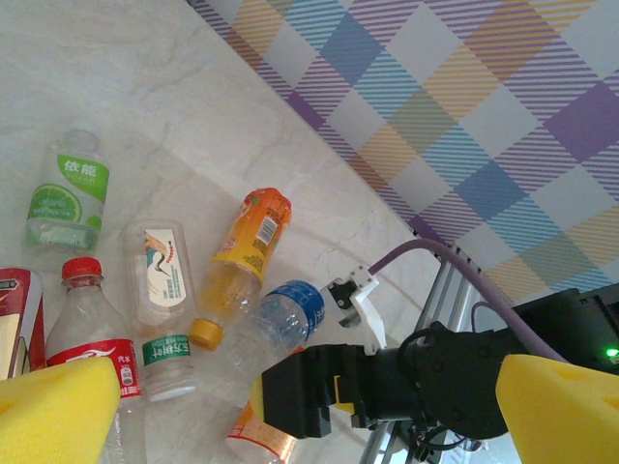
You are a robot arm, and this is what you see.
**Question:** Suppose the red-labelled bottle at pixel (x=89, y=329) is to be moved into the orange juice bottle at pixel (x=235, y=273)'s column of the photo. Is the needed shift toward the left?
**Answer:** no

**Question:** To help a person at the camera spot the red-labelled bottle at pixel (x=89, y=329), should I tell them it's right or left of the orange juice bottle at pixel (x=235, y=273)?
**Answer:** left

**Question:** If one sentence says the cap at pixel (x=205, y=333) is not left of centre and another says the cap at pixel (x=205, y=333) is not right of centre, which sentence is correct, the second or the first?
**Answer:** the second

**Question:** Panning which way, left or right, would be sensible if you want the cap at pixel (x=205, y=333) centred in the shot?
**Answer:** left

